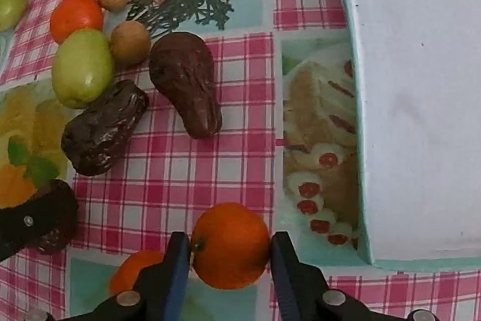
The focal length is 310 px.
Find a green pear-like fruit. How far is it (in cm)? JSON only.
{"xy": [82, 67], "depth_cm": 14.9}
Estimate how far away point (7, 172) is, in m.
0.194
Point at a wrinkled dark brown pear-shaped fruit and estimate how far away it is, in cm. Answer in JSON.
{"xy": [182, 63], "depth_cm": 13.3}
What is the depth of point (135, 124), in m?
0.156
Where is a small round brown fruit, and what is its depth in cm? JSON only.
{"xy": [129, 45], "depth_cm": 15.8}
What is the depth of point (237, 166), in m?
0.148
